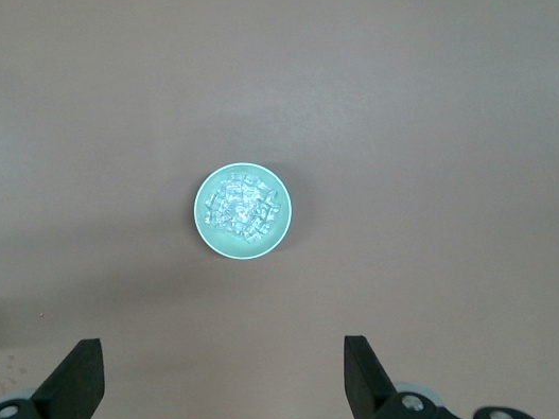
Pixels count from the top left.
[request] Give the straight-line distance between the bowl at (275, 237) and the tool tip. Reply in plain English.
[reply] I estimate 42.8 cm.
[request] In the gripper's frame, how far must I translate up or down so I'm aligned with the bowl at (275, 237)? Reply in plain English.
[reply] You'd move 4.9 cm down.
